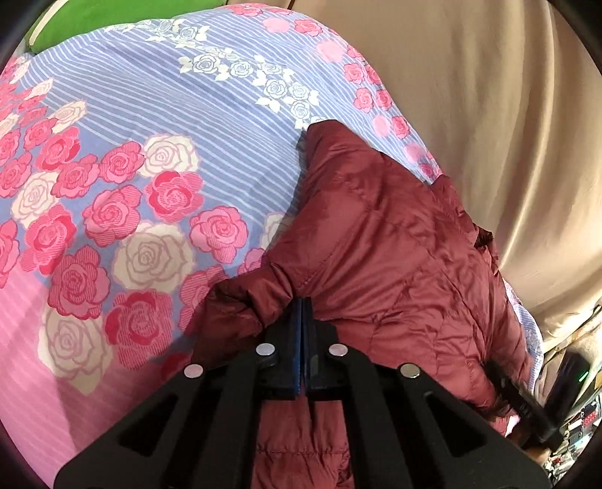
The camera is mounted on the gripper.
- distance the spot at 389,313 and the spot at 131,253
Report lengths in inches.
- 6.1 in
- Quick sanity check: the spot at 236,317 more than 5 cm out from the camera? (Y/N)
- Y
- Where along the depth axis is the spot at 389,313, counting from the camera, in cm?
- 14.2 cm
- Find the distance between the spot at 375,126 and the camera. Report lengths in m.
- 0.274 m
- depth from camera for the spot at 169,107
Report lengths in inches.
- 5.2 in
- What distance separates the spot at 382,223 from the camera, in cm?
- 15.1 cm
